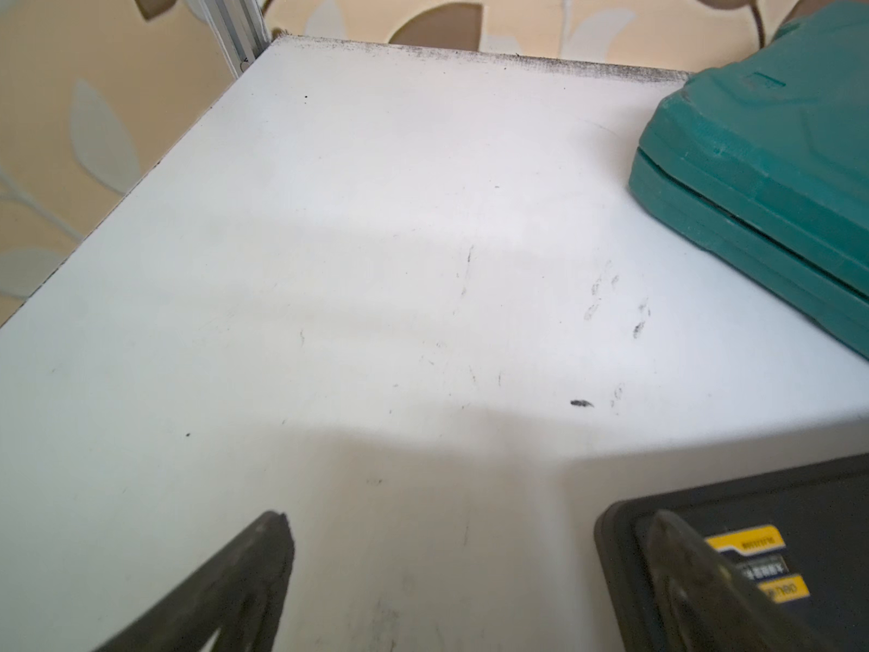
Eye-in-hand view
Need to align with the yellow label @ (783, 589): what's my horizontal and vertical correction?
9.1 centimetres right, then 2.5 centimetres down.
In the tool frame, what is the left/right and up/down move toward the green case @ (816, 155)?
15.8 centimetres right, then 7.8 centimetres up.
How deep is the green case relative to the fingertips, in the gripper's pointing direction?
11.9 centimetres.
